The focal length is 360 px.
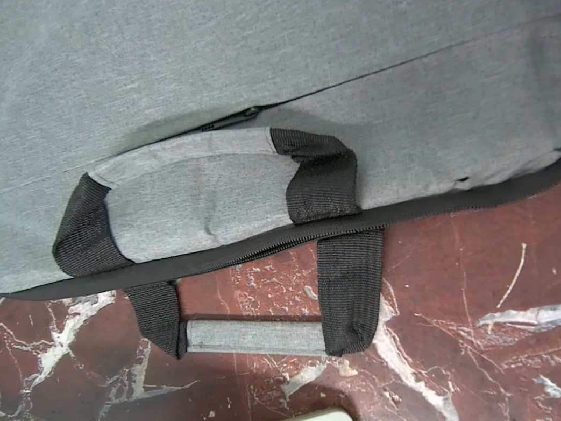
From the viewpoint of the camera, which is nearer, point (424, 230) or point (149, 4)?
point (424, 230)

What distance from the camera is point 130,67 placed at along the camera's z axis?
0.24 meters

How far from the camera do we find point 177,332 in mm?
244

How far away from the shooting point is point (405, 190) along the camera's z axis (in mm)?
176

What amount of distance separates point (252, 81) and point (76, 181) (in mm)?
132

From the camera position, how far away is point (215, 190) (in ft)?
0.70

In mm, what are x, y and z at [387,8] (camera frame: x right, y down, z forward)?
(54, -93, 183)

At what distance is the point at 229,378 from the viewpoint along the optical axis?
0.24m

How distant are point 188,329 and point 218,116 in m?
0.13

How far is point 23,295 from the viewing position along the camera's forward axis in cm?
27.2

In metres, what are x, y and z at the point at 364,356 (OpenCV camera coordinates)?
(0.050, 0.080, 0.203)

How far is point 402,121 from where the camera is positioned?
0.593ft

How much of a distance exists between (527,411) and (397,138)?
0.15m

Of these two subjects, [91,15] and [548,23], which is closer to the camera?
[548,23]

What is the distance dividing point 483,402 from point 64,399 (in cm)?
29.7

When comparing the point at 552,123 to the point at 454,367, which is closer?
the point at 552,123

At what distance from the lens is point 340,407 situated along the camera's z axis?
0.21 metres

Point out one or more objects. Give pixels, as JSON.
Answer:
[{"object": "black zip band", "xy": [313, 236]}]
